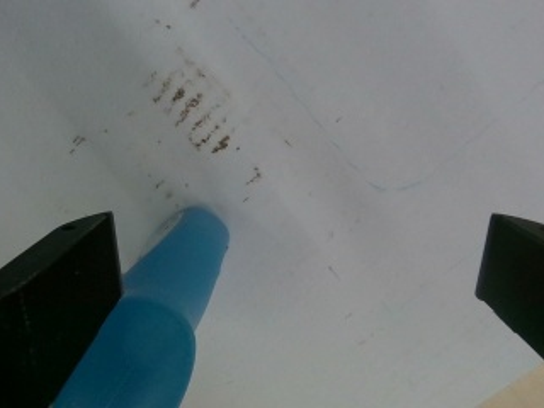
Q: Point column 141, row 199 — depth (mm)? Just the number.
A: 271
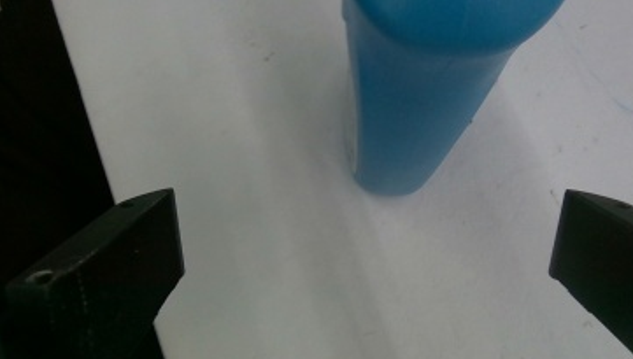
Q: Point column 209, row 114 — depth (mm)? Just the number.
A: 241
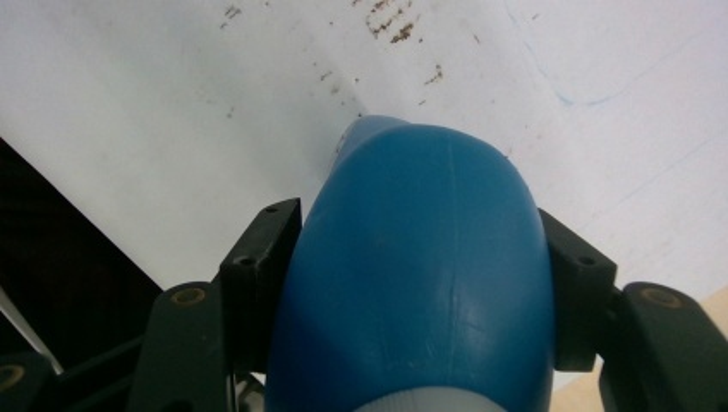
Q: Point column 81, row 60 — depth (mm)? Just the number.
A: 220
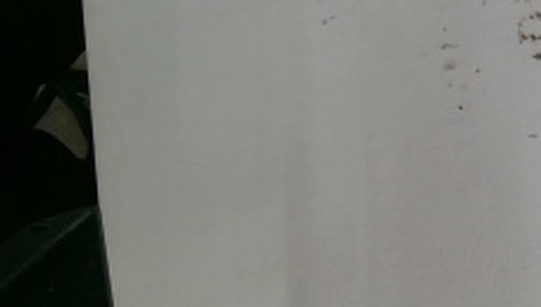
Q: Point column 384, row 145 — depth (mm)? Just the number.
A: 255
